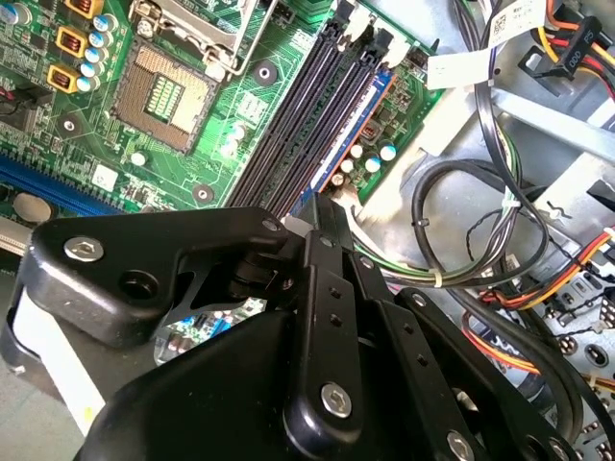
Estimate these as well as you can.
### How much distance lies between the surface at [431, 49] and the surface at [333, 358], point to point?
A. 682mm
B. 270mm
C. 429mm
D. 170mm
D

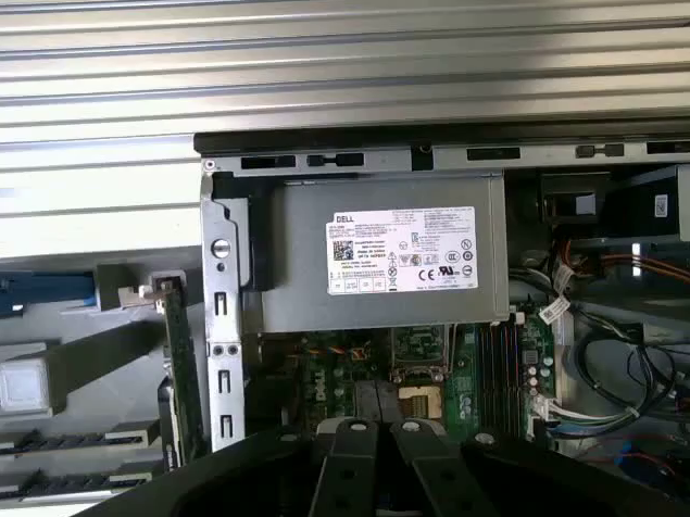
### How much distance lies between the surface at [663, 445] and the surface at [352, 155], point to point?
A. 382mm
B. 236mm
A

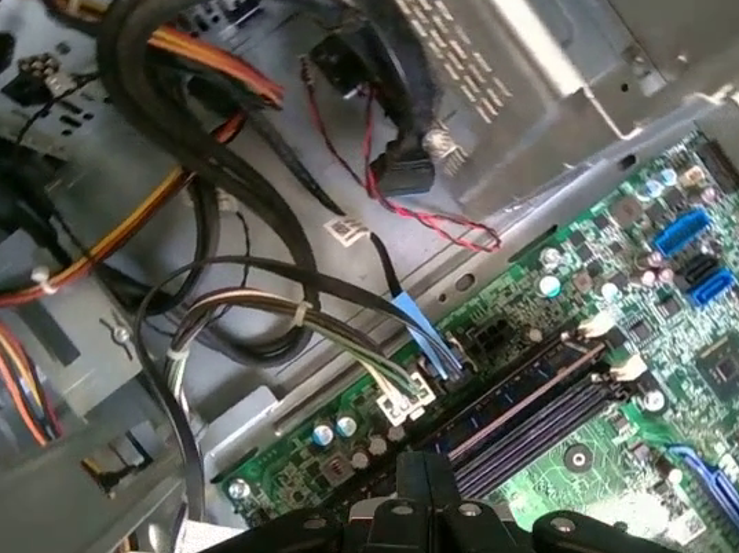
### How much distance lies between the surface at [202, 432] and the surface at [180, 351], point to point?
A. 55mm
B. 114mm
A

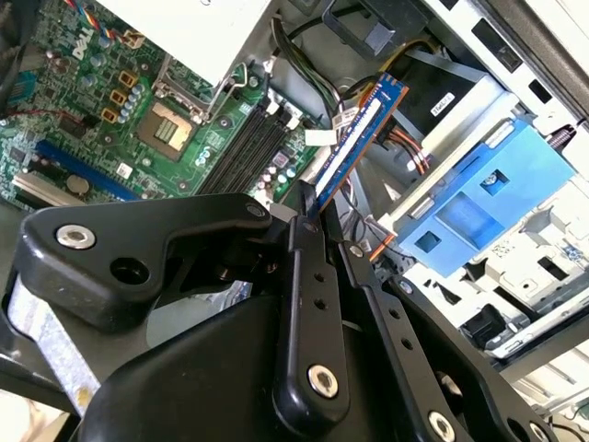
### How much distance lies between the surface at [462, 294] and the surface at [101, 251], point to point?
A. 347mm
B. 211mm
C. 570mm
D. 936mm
B

